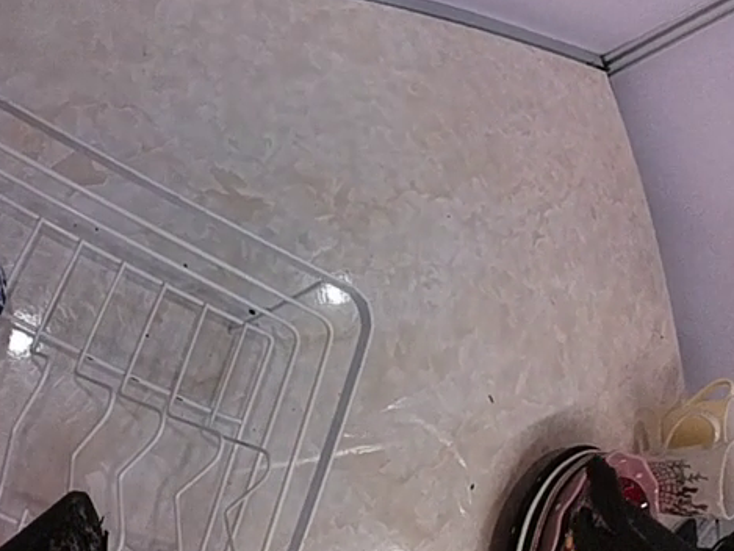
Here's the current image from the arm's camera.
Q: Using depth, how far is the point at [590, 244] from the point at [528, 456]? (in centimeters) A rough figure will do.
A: About 28 centimeters.
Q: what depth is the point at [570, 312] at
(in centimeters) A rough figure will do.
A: About 59 centimeters.
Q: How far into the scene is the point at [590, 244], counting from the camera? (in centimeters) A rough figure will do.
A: About 65 centimeters.
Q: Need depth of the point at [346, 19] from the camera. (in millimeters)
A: About 496 millimeters.
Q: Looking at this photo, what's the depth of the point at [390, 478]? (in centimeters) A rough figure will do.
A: About 42 centimeters.
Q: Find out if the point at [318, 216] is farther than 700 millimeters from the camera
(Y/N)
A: N.
